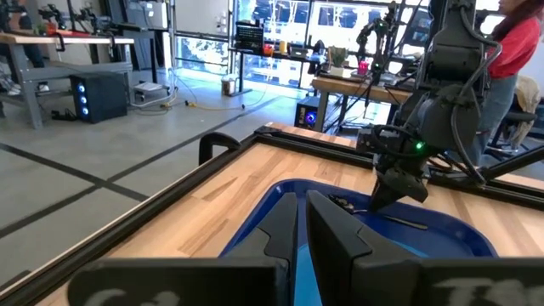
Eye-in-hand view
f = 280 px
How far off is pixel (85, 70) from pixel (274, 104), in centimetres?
258.0 centimetres
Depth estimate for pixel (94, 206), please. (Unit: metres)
1.797 metres
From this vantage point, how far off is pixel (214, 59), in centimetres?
485.4 centimetres
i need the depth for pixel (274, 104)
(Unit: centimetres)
453.2 centimetres
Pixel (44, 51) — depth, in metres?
3.182 metres
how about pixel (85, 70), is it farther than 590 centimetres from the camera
No
